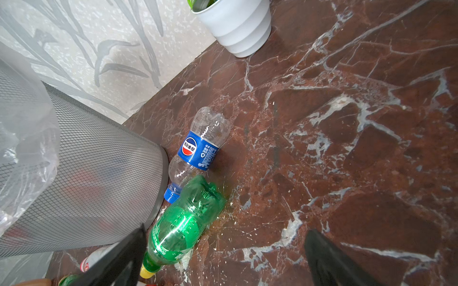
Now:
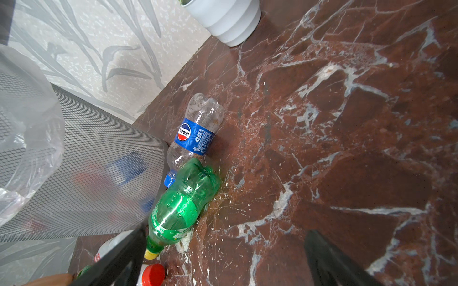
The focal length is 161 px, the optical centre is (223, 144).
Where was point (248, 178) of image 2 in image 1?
[254, 200]
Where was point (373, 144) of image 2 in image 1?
[385, 185]
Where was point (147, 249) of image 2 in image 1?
[144, 267]
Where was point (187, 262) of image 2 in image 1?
[187, 281]
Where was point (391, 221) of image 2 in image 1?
[401, 265]
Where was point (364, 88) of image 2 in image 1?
[377, 126]
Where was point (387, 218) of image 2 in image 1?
[397, 262]
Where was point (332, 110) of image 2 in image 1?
[344, 143]
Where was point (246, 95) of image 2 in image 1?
[253, 112]
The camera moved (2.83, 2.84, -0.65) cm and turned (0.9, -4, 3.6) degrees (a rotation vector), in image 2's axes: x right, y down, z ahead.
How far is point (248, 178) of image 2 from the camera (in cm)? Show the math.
Same point in image 1: (254, 200)
Lens distortion: small
Corrected for the turn = (254, 200) rotated by (-0.9, 4, -3.6) degrees = (270, 201)
Parallax in y = 201 − 178 = 23 px
Pixels from centre = 201 − 144 = 57 px
Depth = (focal length × move down − pixels from centre × move ahead) / parallax = (161 × 2.84 − 57 × (-0.65)) / 23 = (457.24 − (-37.05)) / 23 = 494.29 / 23 = 21.5 cm
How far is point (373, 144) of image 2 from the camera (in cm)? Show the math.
Same point in image 1: (385, 185)
Lens distortion: small
Corrected for the turn = (385, 185) rotated by (-0.9, 4, -3.6) degrees = (413, 180)
Parallax in x = 413 − 373 = 40 px
Pixels from centre = 413 − 223 = 190 px
Depth = (focal length × move right − pixels from centre × move ahead) / parallax = (161 × 2.83 − 190 × (-0.65)) / 40 = (455.63 − (-123.5)) / 40 = 579.13 / 40 = 14.5 cm
